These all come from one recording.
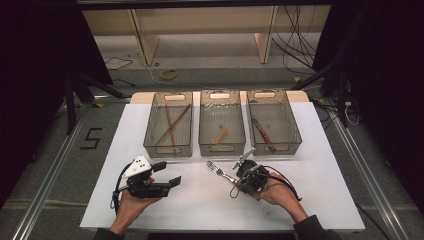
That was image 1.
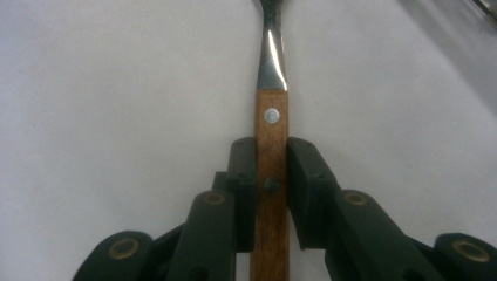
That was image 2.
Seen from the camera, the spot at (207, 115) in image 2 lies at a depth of 11.4 cm.
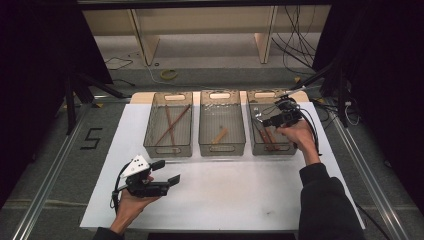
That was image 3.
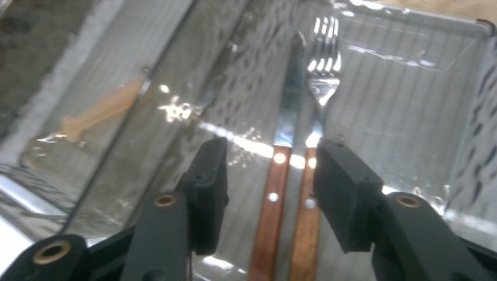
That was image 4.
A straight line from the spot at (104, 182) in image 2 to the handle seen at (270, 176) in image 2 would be 7.7 cm long.
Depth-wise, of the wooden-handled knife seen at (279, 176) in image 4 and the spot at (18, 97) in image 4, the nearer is the wooden-handled knife seen at (279, 176) in image 4.
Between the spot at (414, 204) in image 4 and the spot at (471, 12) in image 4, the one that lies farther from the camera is the spot at (471, 12) in image 4.
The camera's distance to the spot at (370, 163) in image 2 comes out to 11.0 cm.
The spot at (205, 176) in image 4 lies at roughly 7.6 cm from the camera.
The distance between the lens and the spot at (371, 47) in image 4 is 20.4 cm.
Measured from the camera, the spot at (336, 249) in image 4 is 16.7 cm away.
